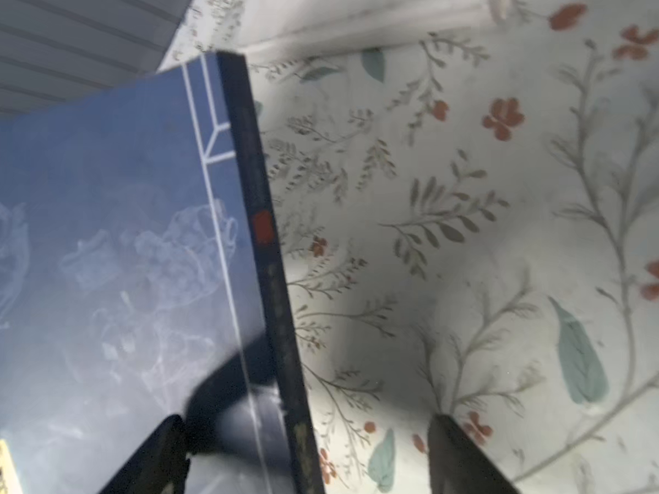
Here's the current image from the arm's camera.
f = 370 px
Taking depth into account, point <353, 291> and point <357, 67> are 5 in apart.
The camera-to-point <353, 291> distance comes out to 9 in.
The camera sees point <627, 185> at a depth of 5 in.
